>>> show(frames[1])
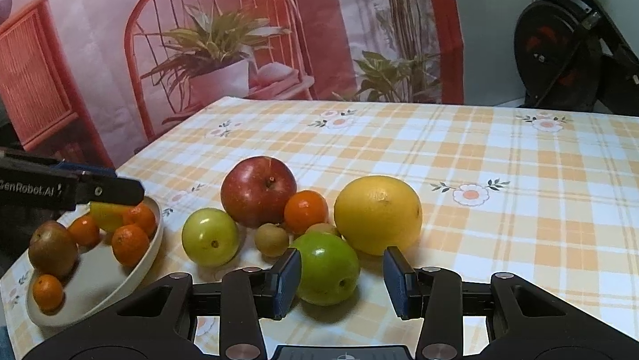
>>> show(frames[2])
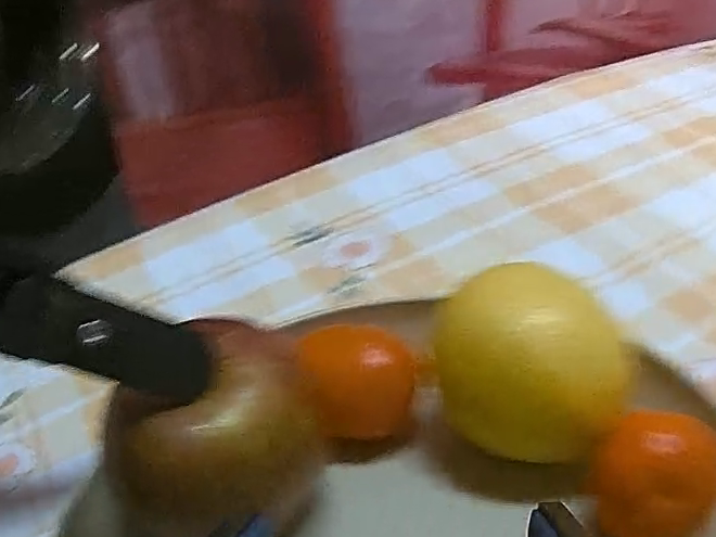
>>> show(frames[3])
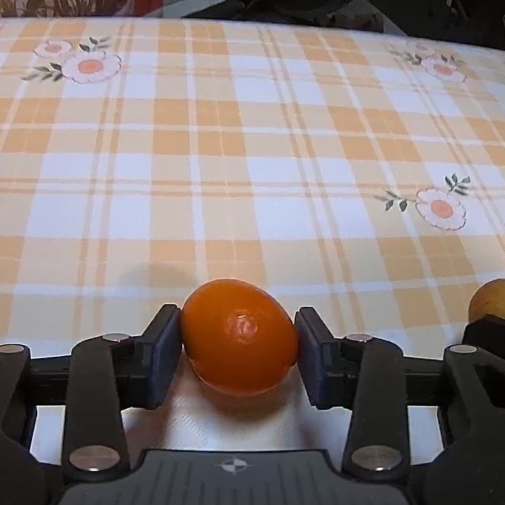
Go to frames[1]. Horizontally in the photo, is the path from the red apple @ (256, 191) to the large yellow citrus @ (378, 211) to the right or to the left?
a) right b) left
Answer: a
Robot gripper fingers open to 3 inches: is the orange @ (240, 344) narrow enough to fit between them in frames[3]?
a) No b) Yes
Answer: b
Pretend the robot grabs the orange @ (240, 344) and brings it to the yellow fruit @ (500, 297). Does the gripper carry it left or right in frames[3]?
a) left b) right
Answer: b
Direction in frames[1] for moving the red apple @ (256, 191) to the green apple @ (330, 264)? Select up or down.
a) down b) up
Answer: a
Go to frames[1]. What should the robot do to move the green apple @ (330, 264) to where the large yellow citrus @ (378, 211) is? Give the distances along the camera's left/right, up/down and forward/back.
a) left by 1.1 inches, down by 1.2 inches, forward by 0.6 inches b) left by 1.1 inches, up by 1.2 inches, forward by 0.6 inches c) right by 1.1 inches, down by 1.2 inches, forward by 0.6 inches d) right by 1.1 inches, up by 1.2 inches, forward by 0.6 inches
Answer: d
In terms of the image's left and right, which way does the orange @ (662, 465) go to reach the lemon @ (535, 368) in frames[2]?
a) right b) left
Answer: b
